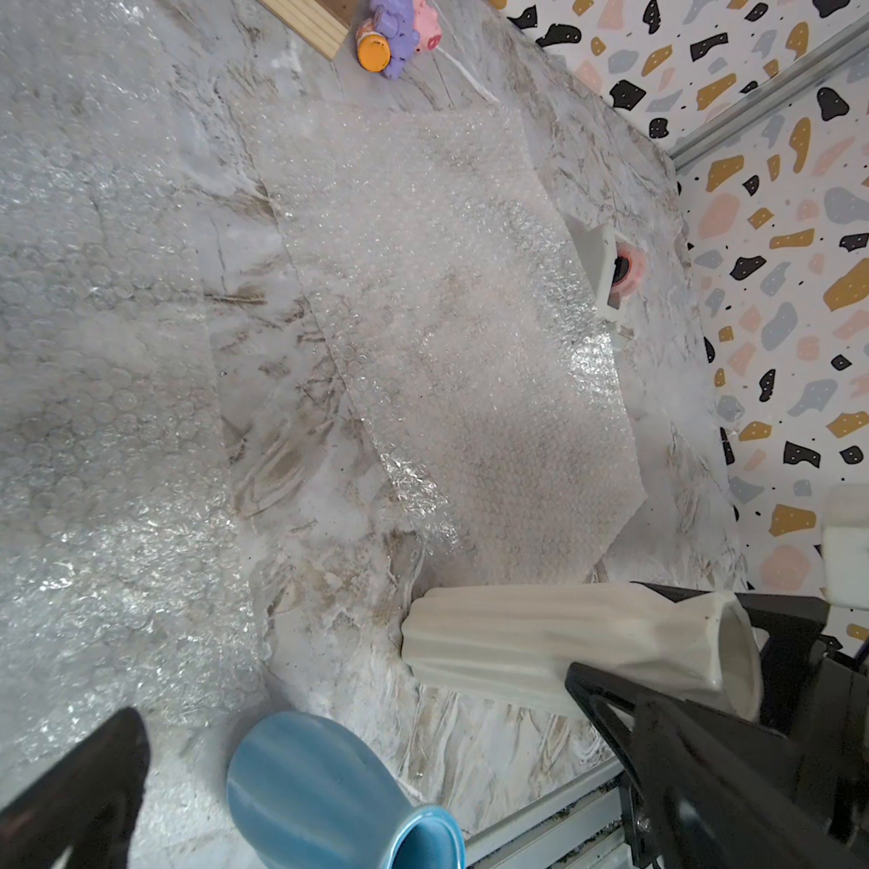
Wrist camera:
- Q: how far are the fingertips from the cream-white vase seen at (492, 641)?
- 16.7 centimetres
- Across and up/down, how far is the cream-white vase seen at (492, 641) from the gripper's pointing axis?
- 4.9 centimetres to the right, 11.0 centimetres down
